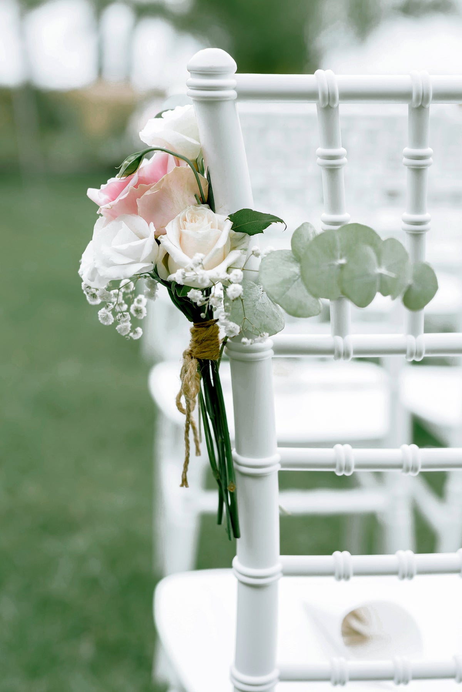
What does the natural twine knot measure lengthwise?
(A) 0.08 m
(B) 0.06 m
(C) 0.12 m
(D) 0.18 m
(C)
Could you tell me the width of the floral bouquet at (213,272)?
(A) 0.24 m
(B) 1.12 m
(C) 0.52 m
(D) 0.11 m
(A)
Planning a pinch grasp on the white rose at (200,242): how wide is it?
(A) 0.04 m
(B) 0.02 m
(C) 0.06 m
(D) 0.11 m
(C)
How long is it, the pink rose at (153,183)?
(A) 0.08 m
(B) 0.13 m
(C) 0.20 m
(A)
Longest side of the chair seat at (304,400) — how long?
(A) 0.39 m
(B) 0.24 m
(A)
